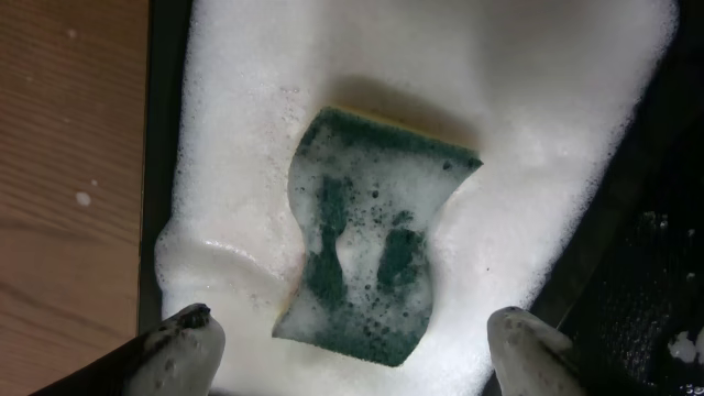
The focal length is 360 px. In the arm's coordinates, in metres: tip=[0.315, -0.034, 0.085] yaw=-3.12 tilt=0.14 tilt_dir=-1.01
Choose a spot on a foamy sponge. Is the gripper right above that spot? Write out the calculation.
Foamy sponge: at (375, 175)
Where the gripper would land: (363, 230)
Error right in the image ≈ 0.005 m
Error up in the image ≈ 0.025 m
Image right, in the arm's axes = (cos(yaw), sin(yaw)) = (cos(-3.12), sin(-3.12)) = (-1.000, -0.022)
Image up, in the arm's axes = (-sin(yaw), cos(yaw)) = (0.022, -1.000)
Move = error right · image right + error up · image up = 0.005 · (-1.000, -0.022) + 0.025 · (0.022, -1.000) = (-0.004, -0.025) m
Target = tip + move = (0.315, -0.034) + (-0.004, -0.025) = (0.311, -0.059) m
Distance to move = √((-0.004)² + (-0.025)²) = 0.025 m
Lined up (within 0.02 m)? 0.025 ≥ 0.02, so no
